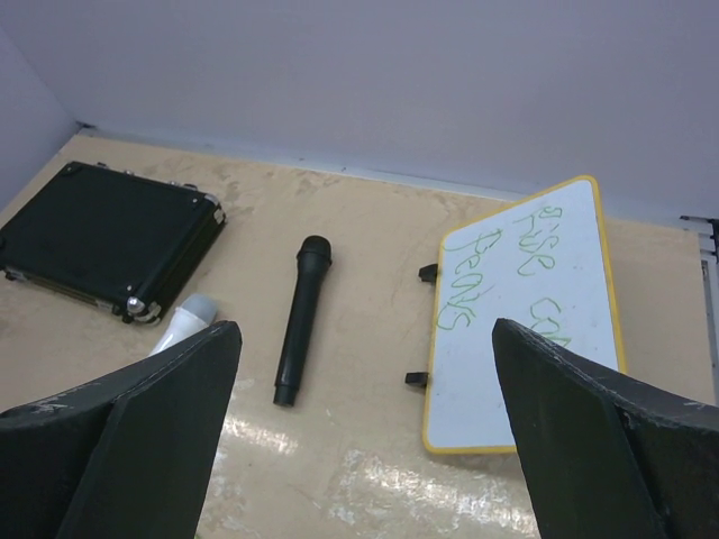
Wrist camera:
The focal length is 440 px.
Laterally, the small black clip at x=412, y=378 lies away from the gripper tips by 5.2 cm to the right.
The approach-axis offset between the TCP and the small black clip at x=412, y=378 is 15.4 cm.
